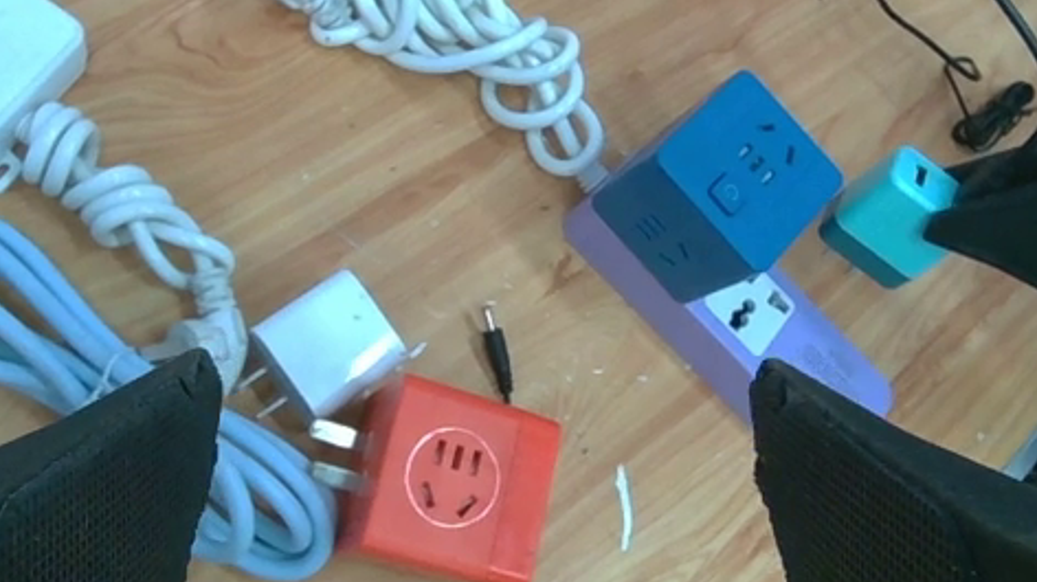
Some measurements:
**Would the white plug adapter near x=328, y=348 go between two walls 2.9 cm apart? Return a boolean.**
False

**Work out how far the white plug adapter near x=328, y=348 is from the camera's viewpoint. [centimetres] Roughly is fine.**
34

